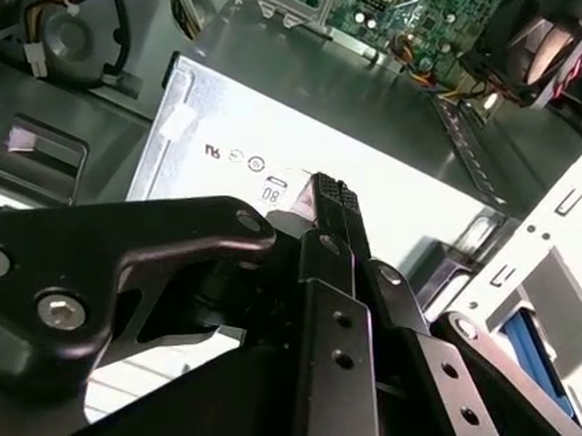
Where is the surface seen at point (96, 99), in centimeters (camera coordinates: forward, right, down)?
(35.2, -12.5, -7.6)

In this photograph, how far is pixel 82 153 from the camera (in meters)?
0.214

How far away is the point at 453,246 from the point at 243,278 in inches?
5.29

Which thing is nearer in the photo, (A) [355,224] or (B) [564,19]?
(A) [355,224]

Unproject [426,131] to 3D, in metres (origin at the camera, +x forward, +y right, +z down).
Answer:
(0.260, 0.065, -0.041)

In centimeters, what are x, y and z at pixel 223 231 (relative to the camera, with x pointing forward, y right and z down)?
(10.7, -1.3, 0.3)

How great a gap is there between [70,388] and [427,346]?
60 millimetres

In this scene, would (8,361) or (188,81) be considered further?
(188,81)

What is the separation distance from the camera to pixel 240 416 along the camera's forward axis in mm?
75

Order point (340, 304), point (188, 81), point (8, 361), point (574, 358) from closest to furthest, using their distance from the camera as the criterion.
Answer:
1. point (8, 361)
2. point (340, 304)
3. point (188, 81)
4. point (574, 358)

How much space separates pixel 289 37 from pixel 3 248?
23.2cm

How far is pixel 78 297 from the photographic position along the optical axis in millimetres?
74

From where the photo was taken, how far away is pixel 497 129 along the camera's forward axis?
0.289 metres

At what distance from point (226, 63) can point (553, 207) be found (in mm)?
131

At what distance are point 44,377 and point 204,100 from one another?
0.478ft

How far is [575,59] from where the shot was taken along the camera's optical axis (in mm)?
178

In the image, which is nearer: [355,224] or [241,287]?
[241,287]

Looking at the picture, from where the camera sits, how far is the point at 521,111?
273mm

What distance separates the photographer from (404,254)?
0.742 feet

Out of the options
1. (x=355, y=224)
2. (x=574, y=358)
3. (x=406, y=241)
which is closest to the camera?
(x=355, y=224)

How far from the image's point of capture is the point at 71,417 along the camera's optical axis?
68 millimetres

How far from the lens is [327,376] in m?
0.077

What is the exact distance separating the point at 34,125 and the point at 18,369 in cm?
16.8
